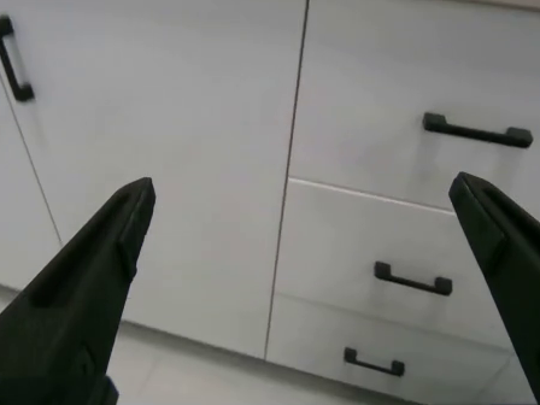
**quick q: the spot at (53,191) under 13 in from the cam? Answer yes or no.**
No.

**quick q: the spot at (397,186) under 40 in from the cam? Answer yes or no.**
Yes.

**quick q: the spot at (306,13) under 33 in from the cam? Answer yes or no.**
Yes.

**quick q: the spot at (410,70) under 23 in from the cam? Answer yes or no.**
Yes.

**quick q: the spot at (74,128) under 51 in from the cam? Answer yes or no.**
Yes.

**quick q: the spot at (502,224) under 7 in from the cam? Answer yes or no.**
Yes.

